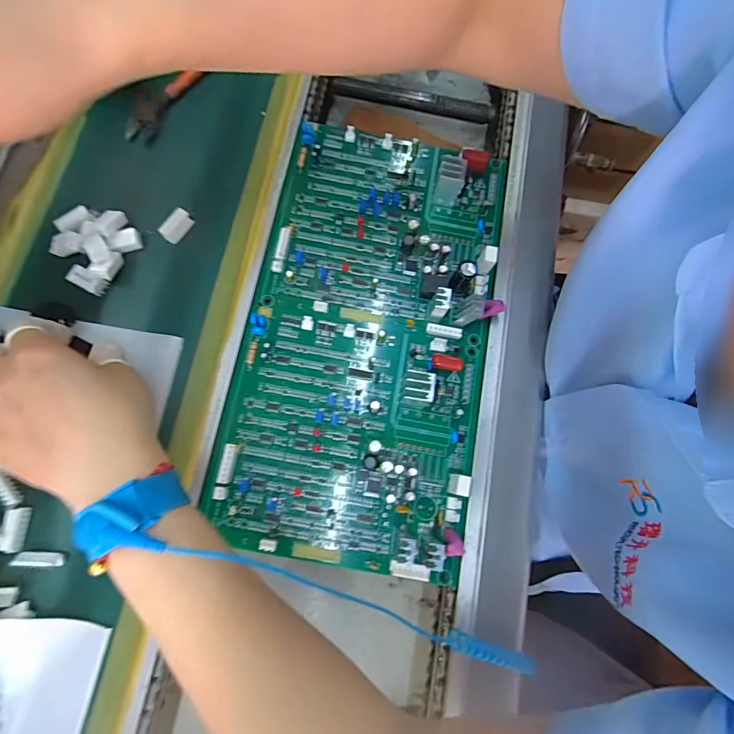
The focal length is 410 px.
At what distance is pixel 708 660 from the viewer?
0.159m

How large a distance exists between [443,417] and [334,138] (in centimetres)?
26.4

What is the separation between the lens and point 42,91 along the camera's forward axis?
0.520 ft

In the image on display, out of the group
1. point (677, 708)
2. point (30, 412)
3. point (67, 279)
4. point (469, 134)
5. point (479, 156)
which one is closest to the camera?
point (677, 708)

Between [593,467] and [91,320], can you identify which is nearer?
[593,467]

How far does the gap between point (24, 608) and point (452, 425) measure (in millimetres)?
309

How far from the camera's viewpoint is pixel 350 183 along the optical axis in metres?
0.356

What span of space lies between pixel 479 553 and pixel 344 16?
0.339 meters

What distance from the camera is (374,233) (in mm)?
346

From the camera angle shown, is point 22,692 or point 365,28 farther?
point 22,692

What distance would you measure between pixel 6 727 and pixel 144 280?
0.982 ft

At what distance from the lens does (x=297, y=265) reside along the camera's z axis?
0.335m

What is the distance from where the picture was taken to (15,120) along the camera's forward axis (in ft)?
0.522

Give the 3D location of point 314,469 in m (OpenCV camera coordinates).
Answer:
(-0.039, 0.075, 0.300)

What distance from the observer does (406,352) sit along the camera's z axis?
325 mm

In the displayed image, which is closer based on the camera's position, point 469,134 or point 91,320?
point 91,320

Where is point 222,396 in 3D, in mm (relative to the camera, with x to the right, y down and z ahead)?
(-108, 22, 304)

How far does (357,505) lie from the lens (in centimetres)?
29.7

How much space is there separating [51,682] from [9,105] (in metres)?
0.314

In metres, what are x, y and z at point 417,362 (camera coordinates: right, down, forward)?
(0.040, -0.004, 0.323)

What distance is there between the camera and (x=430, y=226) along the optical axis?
0.352m

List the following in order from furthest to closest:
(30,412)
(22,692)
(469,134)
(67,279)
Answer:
(469,134), (67,279), (22,692), (30,412)

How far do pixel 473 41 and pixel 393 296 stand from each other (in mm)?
168
